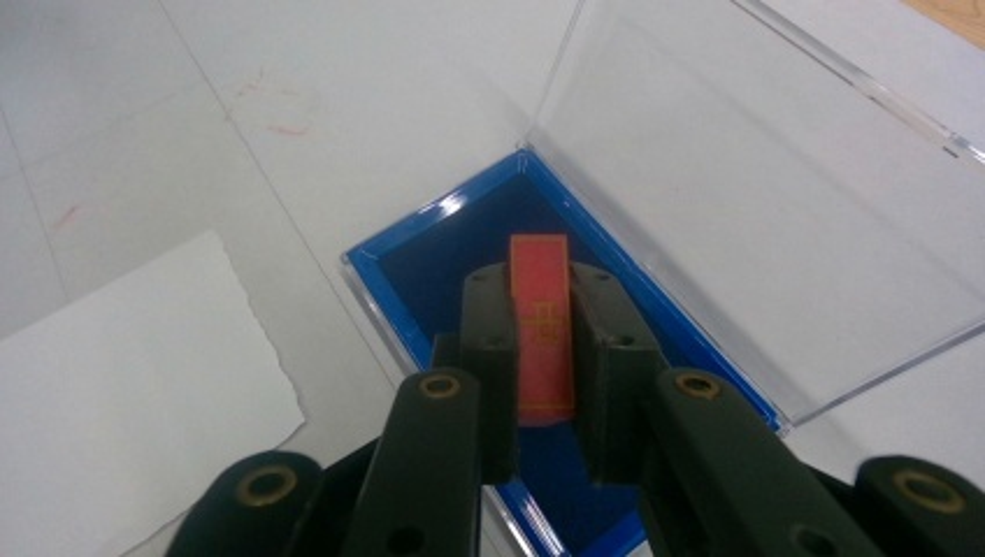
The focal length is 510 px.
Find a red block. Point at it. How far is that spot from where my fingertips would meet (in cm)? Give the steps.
Where the fingertips would meet: at (531, 307), depth ≈ 11.2 cm
Red block: at (537, 249), depth ≈ 10.0 cm
Forward = object depth − fingertip depth = 10.0 − 11.2 = -1.2 cm
Right of the fingertips ≈ 0.0 cm
Down from the fingertips ≈ -1.2 cm
Distance = √(forward² + right² + down²) = √((-1.2)² + 0.0² + (-1.2)²) = 1.7 cm
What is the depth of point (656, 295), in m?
0.170
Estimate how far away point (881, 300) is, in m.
0.182
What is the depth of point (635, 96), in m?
0.230
